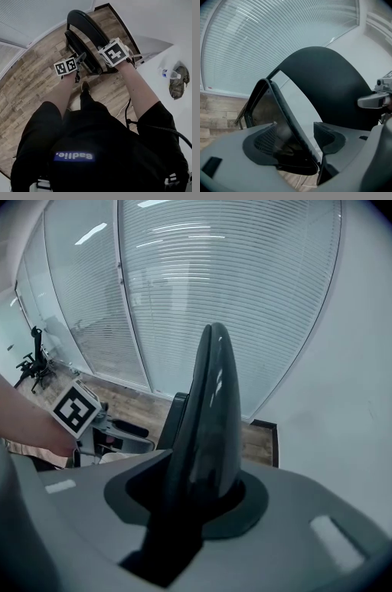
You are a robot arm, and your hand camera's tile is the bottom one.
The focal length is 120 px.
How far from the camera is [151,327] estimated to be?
0.714 metres

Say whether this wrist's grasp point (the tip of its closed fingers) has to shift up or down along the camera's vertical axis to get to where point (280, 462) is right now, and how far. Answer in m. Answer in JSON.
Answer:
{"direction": "down", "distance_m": 0.545}

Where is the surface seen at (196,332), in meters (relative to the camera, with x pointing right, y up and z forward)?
(0.009, 0.397, 0.672)

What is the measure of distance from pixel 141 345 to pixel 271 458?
1588mm

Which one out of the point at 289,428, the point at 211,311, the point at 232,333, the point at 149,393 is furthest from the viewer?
the point at 149,393

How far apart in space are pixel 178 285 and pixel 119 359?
92.9 centimetres

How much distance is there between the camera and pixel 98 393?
49.98 inches

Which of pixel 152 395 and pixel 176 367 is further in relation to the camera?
pixel 152 395

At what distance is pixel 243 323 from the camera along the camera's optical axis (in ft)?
1.814

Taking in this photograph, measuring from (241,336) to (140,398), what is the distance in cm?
120.0

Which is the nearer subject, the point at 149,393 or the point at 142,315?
the point at 142,315

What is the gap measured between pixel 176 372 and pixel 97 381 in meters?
1.394

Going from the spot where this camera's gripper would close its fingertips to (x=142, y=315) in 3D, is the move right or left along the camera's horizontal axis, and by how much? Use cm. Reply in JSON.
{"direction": "left", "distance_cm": 36.1}

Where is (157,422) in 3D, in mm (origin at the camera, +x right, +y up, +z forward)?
(-387, -267, 1111)

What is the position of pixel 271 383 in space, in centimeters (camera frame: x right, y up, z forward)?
(56.0, 9.2, 77.5)

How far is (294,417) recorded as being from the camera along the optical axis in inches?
31.47

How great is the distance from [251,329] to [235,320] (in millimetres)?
104

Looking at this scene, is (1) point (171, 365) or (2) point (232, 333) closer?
(2) point (232, 333)

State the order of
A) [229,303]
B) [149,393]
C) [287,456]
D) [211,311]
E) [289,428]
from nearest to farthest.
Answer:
1. [229,303]
2. [211,311]
3. [287,456]
4. [289,428]
5. [149,393]

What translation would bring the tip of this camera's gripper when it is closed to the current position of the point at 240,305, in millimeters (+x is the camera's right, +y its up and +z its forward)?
(242, 517, 379)

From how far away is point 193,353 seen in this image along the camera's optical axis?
791mm

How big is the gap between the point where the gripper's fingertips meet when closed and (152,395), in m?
1.309

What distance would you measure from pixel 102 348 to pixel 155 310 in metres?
0.839

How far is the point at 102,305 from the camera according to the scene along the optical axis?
630mm

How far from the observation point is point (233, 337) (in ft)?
2.063

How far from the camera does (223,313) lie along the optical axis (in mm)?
545

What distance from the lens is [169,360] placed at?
0.898m
